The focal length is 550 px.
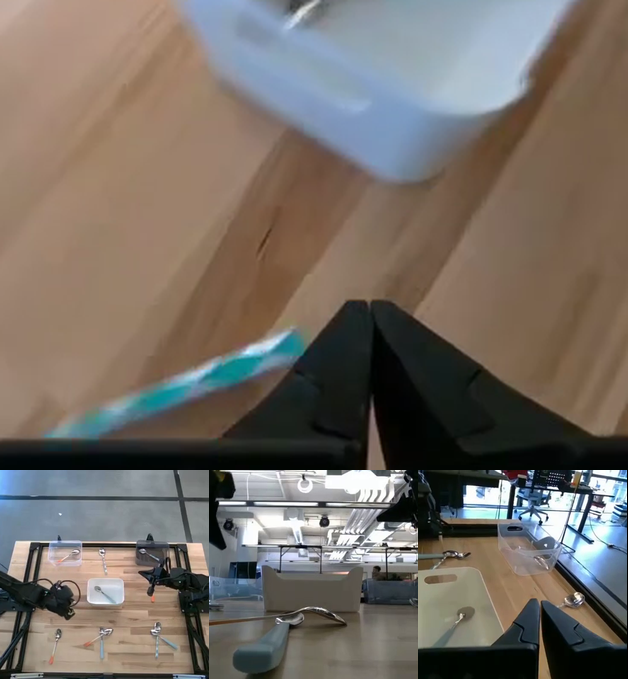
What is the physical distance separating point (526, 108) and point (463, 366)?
0.205 metres

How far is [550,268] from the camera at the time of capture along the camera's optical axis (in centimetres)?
22.9

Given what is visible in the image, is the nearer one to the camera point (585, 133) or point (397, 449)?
point (397, 449)

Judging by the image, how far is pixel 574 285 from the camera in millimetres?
227

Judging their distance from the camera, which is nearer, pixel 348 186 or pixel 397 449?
pixel 397 449

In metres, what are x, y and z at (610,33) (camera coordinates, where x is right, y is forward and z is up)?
(0.143, 0.262, 0.098)

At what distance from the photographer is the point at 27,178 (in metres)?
0.232

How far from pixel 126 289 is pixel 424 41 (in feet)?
0.556

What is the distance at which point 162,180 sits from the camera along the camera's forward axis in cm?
23.3

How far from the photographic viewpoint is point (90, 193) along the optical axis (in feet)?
0.757

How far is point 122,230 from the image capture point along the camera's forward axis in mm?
227

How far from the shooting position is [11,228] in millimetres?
225

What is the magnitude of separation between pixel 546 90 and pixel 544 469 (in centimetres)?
24.4

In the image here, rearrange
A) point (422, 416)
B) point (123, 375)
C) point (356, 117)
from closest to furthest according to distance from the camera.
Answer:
point (422, 416)
point (356, 117)
point (123, 375)

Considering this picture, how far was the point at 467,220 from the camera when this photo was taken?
233mm

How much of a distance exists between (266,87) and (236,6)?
0.170 ft

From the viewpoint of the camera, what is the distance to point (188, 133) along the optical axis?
24.0cm

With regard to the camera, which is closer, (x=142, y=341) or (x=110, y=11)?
(x=142, y=341)

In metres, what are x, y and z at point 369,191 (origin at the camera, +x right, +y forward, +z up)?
(0.024, 0.235, 0.019)

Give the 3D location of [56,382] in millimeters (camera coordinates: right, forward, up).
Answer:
(-97, 210, -56)

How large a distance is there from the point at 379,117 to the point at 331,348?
113 millimetres

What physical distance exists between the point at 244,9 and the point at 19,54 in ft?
0.444

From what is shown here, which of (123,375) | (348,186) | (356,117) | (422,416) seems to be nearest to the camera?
(422,416)
